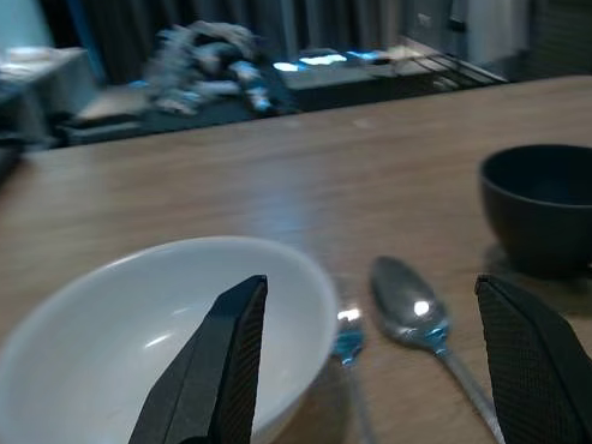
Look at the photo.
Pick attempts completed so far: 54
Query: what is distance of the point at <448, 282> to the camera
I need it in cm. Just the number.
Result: 30.2
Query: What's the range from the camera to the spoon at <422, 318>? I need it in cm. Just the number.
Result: 26.8
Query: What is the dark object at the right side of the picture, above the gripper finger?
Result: A dark cup or small bowl
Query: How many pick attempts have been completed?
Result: 54 pick attempts
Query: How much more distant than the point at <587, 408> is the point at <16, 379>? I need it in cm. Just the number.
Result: 15.0
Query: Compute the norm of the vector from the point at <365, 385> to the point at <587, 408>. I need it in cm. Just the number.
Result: 17.7
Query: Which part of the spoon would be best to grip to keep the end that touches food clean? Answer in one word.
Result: Handle
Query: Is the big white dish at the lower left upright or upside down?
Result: It is upright, with its open side facing up.
